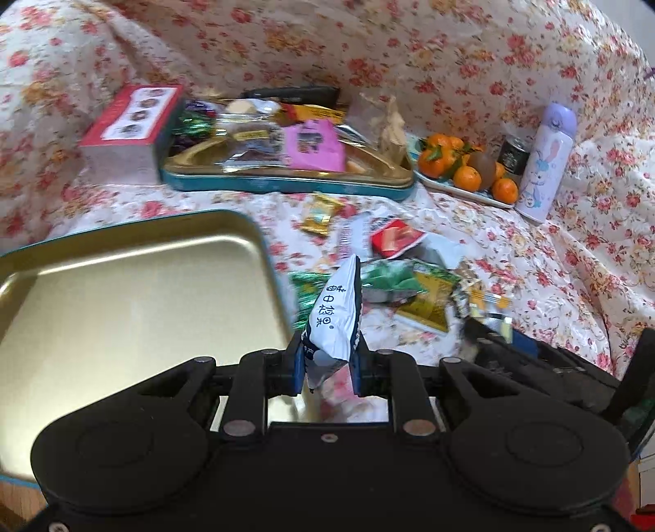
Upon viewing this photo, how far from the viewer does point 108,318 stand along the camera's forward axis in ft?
0.659

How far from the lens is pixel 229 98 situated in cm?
40.3

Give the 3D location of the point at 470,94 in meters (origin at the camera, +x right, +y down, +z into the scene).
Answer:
(0.214, -0.264, 0.379)

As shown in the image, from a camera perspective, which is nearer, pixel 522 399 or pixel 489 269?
pixel 522 399

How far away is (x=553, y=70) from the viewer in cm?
29.3

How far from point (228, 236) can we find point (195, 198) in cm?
7.0

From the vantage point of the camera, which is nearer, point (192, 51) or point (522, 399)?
point (522, 399)

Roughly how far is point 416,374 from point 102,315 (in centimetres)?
24.5

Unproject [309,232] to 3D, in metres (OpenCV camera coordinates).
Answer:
(-0.021, -0.034, 0.302)

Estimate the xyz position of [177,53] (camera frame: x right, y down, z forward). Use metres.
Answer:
(-0.218, -0.302, 0.313)

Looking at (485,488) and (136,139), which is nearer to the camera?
(485,488)

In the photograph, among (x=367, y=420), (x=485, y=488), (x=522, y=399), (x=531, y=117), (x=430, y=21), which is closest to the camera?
(x=485, y=488)

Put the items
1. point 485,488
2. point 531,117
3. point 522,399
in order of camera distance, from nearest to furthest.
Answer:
point 485,488
point 522,399
point 531,117

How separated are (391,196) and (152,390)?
0.322 metres

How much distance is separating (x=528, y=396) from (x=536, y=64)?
47.7 centimetres

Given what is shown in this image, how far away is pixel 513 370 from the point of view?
154 mm

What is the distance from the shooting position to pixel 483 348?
0.186m

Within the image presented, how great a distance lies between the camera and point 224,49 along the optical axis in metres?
0.340

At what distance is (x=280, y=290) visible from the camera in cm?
21.6

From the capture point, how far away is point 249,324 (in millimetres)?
229

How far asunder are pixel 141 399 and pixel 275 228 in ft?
0.803

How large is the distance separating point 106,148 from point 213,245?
0.174 meters

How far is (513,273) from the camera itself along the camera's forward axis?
324 mm
